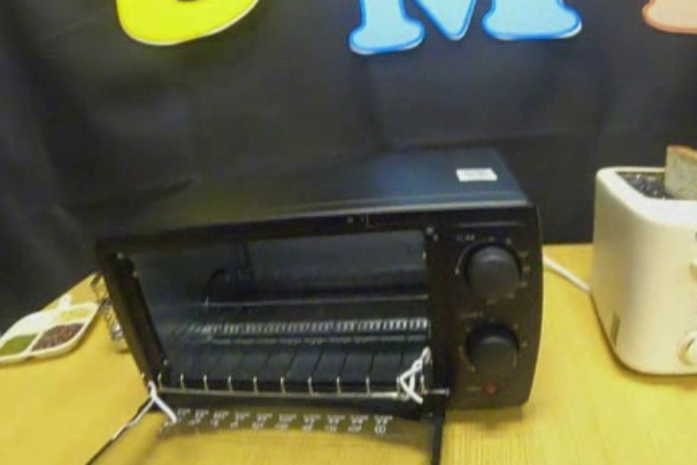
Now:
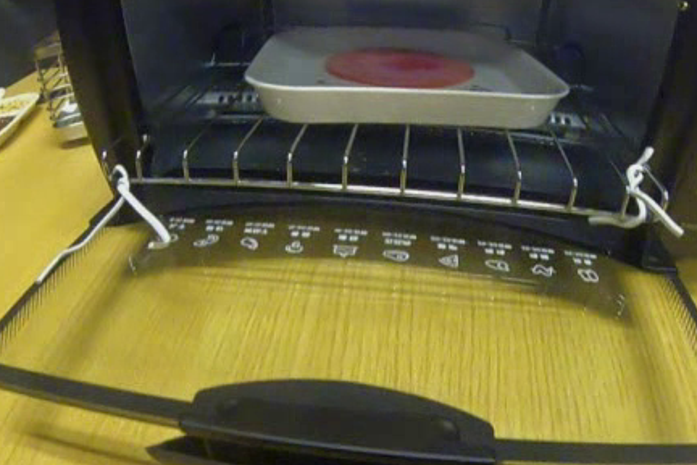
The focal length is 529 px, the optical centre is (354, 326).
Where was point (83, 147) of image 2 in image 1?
[129, 355]
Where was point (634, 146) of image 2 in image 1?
[430, 342]
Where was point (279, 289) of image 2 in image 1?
[237, 445]
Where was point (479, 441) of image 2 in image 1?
out of view
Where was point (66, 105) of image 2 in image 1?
[118, 325]
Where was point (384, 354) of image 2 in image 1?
out of view
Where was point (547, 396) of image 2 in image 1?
out of view
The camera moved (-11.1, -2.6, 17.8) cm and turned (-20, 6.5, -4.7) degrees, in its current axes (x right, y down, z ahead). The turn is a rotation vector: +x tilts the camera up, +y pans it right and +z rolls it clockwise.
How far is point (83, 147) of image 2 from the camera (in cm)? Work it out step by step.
In image 1: (129, 355)
Lens distortion: too large to triangulate
Estimated depth ≈ 33.6 cm
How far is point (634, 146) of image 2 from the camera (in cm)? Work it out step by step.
In image 1: (430, 342)
Lens distortion: too large to triangulate
Estimated depth ≈ 20.5 cm
